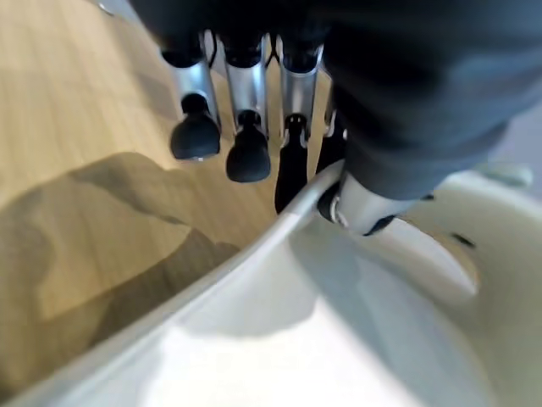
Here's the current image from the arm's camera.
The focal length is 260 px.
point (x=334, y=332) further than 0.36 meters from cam No.
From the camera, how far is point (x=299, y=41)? The depth is 8.0 centimeters.
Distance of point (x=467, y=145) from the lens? Roughly 5.9 centimeters.
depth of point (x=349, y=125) Estimated at 6.7 centimeters.
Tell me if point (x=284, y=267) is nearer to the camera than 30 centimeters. Yes.
